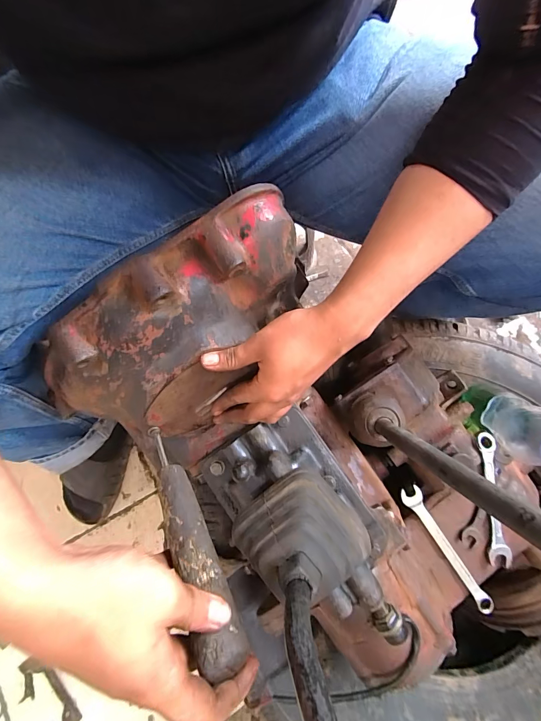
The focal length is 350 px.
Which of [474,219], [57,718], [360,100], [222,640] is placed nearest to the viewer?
[222,640]

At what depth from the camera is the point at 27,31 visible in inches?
7.35

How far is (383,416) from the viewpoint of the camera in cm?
37.8

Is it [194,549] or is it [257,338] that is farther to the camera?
[257,338]

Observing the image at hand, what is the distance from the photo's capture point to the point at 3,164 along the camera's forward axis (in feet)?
0.950

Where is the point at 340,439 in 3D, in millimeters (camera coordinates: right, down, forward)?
(89, 100, 441)

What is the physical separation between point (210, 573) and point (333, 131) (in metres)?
0.419

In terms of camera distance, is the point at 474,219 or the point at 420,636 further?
the point at 420,636

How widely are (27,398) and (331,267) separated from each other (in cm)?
64.5

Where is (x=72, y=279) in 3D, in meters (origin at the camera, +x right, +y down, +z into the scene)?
(-0.200, -0.083, 0.351)

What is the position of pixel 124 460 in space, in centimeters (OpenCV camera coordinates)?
(-29.7, 20.4, 70.5)

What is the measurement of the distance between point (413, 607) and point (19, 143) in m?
0.596

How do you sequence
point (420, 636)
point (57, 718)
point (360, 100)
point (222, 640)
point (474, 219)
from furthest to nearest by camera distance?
point (57, 718) → point (420, 636) → point (360, 100) → point (474, 219) → point (222, 640)

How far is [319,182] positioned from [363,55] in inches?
4.56

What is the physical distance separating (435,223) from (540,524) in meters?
0.213

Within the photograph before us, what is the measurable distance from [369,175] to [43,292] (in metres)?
0.346

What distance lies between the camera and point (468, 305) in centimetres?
42.5

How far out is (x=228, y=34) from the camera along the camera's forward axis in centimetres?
21.6

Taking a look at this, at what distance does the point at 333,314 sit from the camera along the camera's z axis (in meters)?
0.305

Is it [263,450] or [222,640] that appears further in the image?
[263,450]

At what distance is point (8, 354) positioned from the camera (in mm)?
338

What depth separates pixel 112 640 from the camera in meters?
0.184

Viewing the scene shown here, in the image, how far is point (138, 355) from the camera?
0.337m
